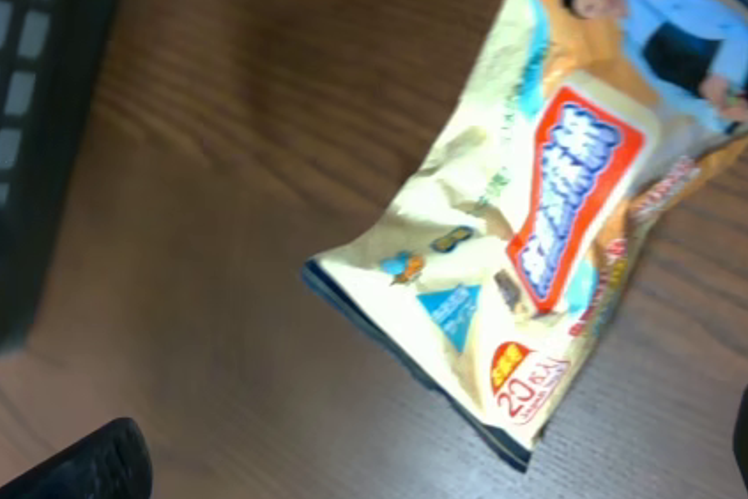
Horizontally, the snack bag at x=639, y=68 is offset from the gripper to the right.
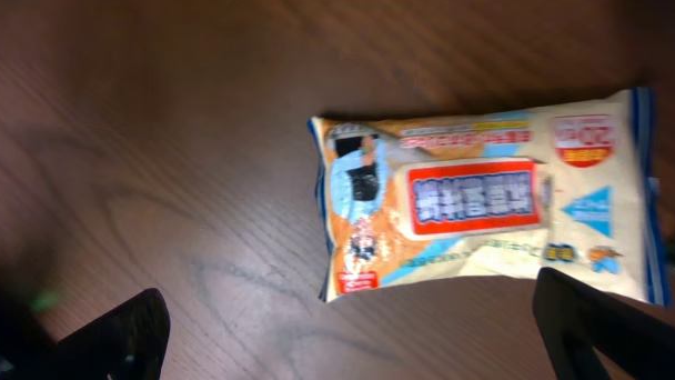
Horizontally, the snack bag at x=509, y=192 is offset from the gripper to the right.
